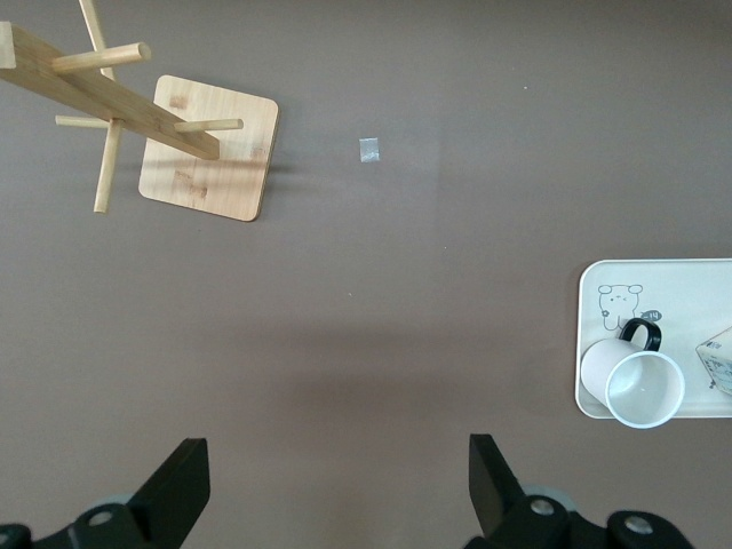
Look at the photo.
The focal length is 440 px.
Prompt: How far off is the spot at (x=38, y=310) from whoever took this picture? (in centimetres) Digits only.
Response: 61.0

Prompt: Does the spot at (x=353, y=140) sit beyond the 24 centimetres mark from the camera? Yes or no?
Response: Yes.

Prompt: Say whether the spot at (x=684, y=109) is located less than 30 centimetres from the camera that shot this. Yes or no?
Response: No.

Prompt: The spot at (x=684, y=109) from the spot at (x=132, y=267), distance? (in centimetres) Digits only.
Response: 75.8

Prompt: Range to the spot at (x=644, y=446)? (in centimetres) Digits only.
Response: 61.4

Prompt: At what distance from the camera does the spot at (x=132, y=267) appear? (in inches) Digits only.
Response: 23.7

